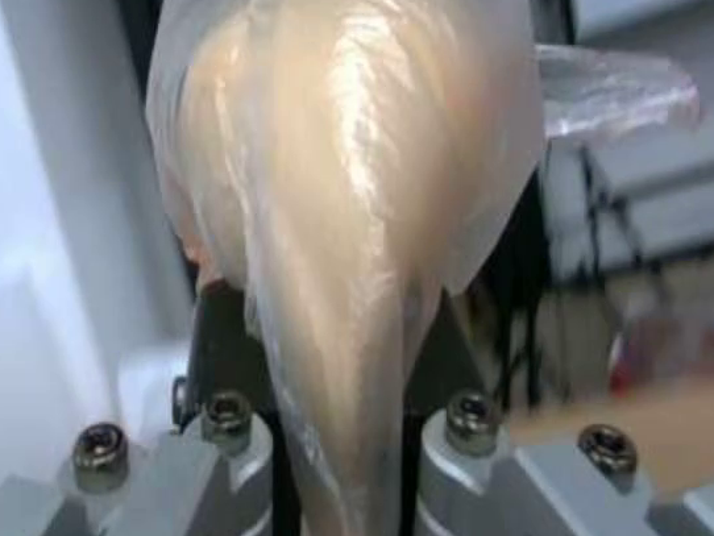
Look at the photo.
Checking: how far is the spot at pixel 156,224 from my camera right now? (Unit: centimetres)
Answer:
83.1
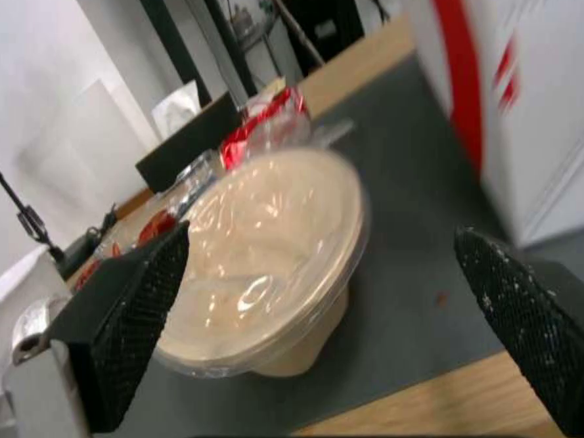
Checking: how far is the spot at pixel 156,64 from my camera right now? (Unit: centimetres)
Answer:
88.7
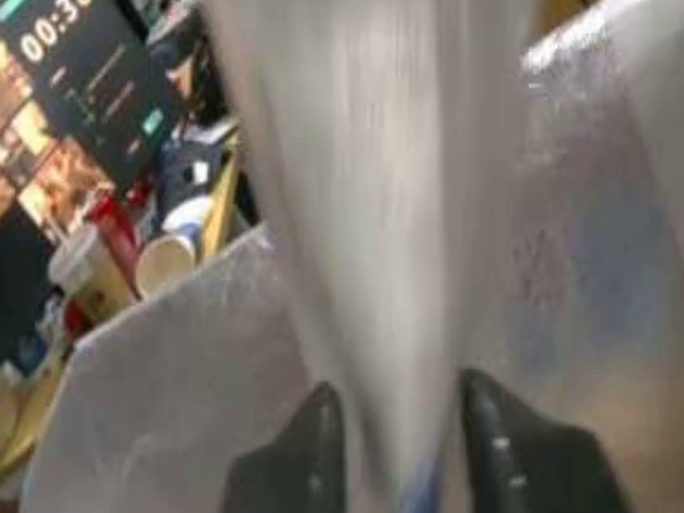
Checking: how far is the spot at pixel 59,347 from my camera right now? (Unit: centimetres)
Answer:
136.5
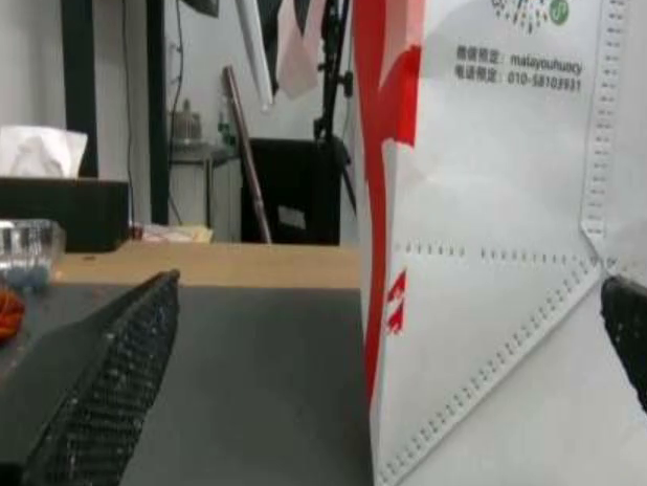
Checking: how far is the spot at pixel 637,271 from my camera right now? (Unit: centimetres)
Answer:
22.3
